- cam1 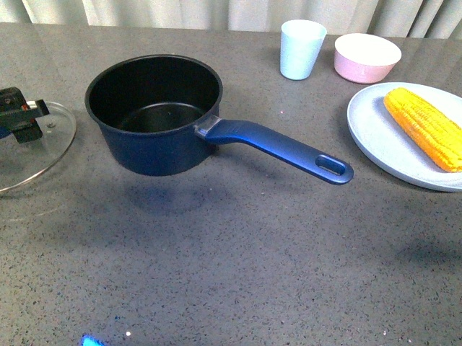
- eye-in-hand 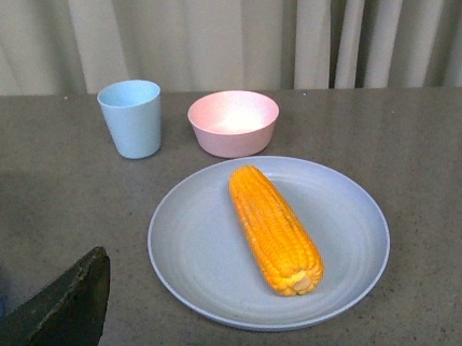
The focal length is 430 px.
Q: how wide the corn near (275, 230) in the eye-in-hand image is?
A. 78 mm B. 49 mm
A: B. 49 mm
